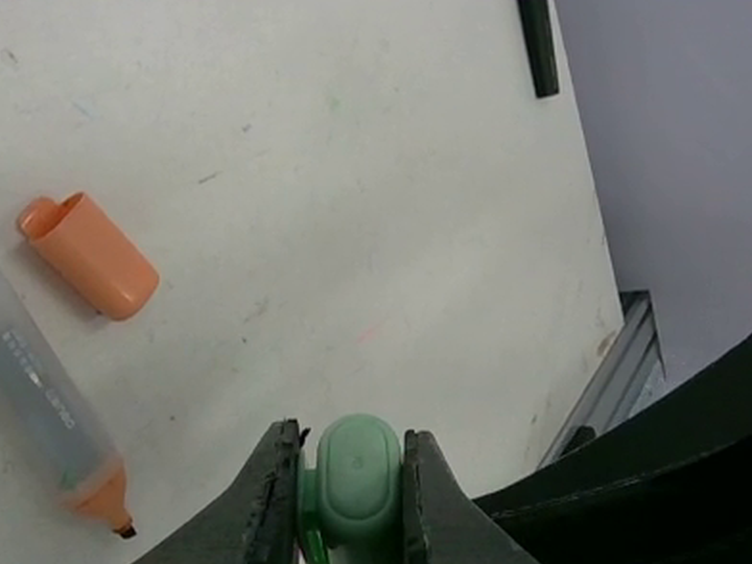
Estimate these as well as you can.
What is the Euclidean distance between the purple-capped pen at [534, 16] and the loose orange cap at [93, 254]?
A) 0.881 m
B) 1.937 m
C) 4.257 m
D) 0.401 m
D
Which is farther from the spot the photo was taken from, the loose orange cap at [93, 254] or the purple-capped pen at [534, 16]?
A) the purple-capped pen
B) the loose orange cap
A
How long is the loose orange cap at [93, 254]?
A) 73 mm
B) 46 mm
B
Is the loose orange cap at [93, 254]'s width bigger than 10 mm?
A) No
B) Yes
B
